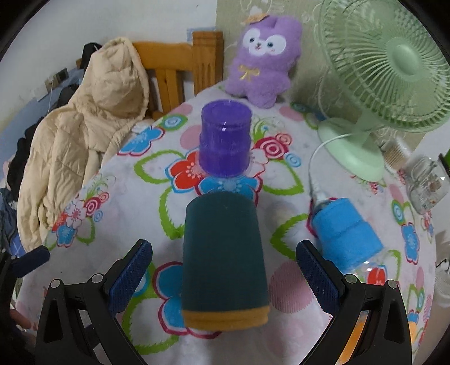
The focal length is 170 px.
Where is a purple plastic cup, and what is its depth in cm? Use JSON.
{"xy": [224, 155], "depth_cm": 18.2}
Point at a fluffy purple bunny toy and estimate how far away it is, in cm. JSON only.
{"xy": [270, 60], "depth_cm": 24.2}
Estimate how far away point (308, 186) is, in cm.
21.6
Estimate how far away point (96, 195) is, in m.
0.190
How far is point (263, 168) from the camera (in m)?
0.228
